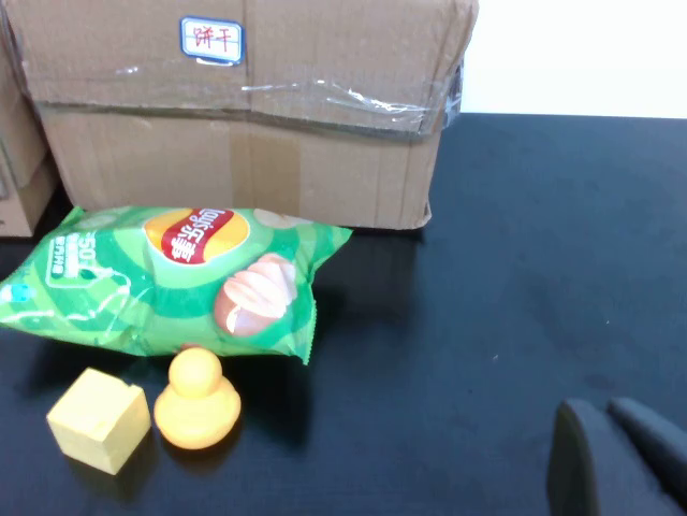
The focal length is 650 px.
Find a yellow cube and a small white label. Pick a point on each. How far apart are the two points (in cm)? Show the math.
Yellow cube: at (99, 419), depth ≈ 34.1 cm
Small white label: at (212, 39), depth ≈ 40.2 cm
Gap in the image plane ≈ 22.4 cm
Depth gap = 40.2 − 34.1 = 6.1 cm
Distance = √(gap in the image plane² + depth gap²) = √(22.4² + 6.1²) = 23.2 cm
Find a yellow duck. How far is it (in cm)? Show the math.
Position in the image: (196, 400)
Edges: (181, 449), (218, 358)
Size in the image = √((218 − 181)² + (449 − 358)²) = 98 px
Actual size ≈ 5.3 cm
Depth = focal length × actual size / size in the image = 650 × 5.3 / 98 = 35.2 cm
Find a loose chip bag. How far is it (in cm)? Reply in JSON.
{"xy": [172, 280], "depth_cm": 38.3}
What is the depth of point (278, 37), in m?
0.399
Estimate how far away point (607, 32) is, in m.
0.637
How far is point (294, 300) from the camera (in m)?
0.379
